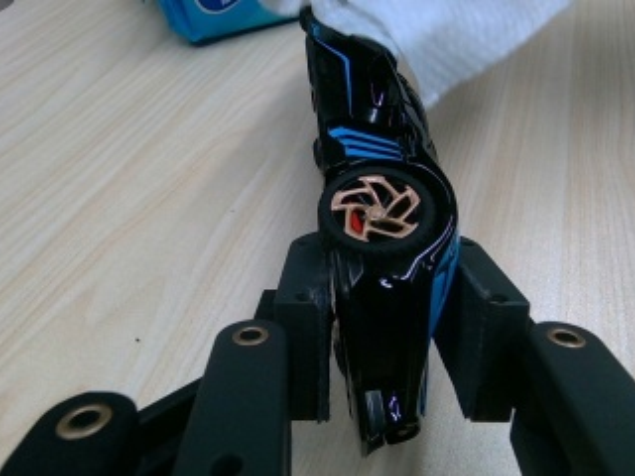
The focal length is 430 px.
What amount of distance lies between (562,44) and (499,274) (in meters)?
0.214

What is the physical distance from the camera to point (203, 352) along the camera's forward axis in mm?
137

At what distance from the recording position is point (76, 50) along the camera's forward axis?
0.901 feet

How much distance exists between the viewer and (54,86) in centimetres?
24.9

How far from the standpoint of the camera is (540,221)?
0.508 ft

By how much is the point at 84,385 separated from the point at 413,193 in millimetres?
115

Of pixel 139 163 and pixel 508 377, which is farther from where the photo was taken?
pixel 139 163

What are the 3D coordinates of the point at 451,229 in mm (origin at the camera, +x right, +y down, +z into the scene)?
(25, -2, 79)

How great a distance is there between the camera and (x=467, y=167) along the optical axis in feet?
0.577

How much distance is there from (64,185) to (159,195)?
46 mm

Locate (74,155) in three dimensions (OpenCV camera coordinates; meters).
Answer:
(-0.113, -0.038, 0.207)

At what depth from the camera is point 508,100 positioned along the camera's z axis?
0.202 metres

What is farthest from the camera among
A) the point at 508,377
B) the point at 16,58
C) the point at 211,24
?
the point at 16,58

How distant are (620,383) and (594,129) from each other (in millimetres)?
166

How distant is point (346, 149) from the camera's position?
0.108 meters

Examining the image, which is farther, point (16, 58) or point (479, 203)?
point (16, 58)

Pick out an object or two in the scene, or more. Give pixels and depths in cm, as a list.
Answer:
- black-and-blue toy car (380, 209): 8.4 cm
- white wipe (449, 34): 13.4 cm
- wooden table (70, 199): 18.7 cm

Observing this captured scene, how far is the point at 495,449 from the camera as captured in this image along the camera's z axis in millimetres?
109
